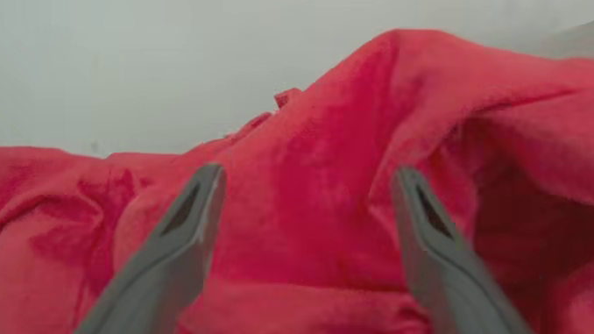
Measured from the camera, the spot at 508,10 is 66.4 cm away.
In this image, the depth of the spot at 35,129 is roughly 42.2 cm.
The distance from the camera to the spot at 42,24 is 37.8 cm.
Between the spot at 548,3 and the spot at 113,76, the one closer to the camera is the spot at 113,76.
The spot at 31,121 lies at roughly 41.6 cm from the camera.
